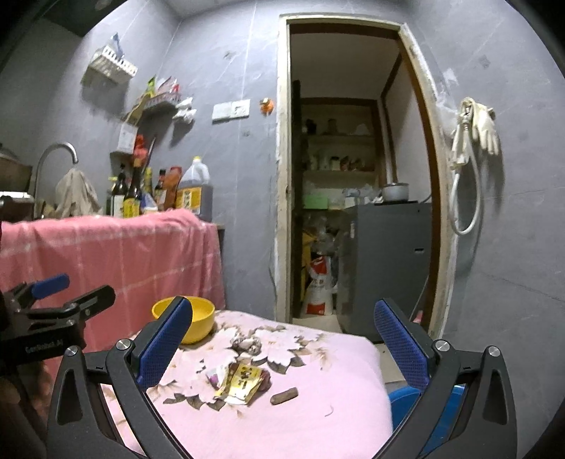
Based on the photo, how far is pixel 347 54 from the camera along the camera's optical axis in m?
1.229

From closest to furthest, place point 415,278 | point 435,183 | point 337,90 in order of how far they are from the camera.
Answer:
point 435,183 → point 415,278 → point 337,90

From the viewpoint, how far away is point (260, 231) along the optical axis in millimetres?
823

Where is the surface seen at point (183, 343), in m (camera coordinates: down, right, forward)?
(0.216, -0.194, 0.365)

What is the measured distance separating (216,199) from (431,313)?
3.508 feet

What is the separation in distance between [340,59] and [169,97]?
4.615 ft

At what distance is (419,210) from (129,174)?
150.8 centimetres

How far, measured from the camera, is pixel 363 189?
78.79 inches

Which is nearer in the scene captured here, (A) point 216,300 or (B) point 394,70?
(A) point 216,300

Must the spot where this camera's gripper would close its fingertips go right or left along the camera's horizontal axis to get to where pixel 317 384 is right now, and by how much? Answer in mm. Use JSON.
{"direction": "right", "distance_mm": 53}

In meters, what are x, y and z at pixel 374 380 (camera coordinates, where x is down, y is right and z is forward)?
(0.221, 0.144, 0.254)

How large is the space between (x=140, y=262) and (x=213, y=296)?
354 mm

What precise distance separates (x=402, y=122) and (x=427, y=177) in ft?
2.027

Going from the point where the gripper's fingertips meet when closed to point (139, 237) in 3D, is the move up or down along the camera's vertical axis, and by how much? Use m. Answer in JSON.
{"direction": "up", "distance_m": 0.032}

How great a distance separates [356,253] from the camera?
3.657 feet

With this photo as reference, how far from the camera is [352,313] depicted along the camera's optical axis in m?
1.127

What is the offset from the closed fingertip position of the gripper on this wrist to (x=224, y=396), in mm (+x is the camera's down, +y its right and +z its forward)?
(186, -78, 102)

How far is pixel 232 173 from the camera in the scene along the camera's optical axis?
0.828m

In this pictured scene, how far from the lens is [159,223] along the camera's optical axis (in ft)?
1.492

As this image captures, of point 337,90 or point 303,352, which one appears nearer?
point 303,352

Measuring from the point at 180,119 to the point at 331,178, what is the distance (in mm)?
1560

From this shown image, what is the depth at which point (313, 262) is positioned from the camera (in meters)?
1.696

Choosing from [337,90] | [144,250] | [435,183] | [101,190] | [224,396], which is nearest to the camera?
[224,396]

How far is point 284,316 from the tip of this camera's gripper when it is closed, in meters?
0.756

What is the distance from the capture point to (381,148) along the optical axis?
1.821 m

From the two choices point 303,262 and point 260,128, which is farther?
point 303,262

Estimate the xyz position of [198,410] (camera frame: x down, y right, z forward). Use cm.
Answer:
(22.4, -10.5, 19.5)
